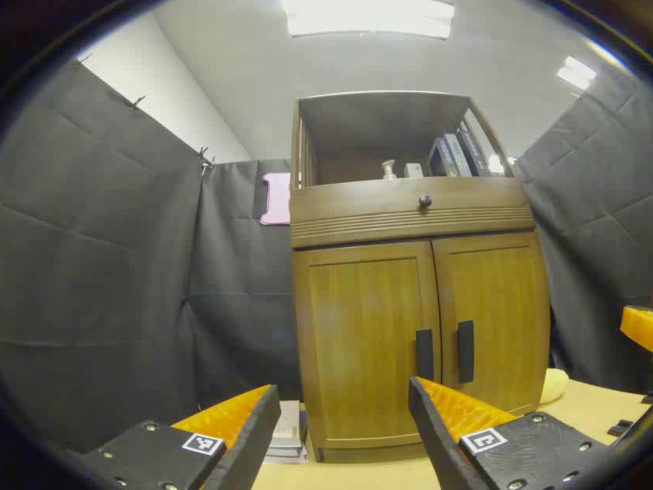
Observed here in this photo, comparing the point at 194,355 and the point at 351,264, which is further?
the point at 194,355

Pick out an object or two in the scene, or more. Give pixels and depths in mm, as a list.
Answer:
- round knob (424, 201): 524 mm
- dark vertical handle (425, 354): 432 mm
- brown wooden shoe cabinet (420, 321): 478 mm

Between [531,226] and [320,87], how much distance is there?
2.35 meters

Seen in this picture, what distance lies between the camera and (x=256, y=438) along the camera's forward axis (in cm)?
8.5

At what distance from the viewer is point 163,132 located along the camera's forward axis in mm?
996

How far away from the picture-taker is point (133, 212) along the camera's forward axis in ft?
2.61

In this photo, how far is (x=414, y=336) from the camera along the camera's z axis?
1.548ft

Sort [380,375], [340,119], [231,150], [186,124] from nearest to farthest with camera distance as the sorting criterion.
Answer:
1. [380,375]
2. [340,119]
3. [186,124]
4. [231,150]

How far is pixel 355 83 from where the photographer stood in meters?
1.93

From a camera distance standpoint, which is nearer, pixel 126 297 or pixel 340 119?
pixel 126 297

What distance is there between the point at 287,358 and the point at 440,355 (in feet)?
2.53

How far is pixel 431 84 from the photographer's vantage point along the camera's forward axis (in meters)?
1.81

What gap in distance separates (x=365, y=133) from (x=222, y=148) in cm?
181.0

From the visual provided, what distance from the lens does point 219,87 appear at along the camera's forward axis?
6.047ft

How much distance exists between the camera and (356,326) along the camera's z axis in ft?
1.62

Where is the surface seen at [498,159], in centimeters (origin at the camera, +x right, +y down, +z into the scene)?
(51.5, -30.8, 58.9)

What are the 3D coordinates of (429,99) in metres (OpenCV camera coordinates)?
(0.367, -0.625, 0.727)

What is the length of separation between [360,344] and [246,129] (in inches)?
113.42
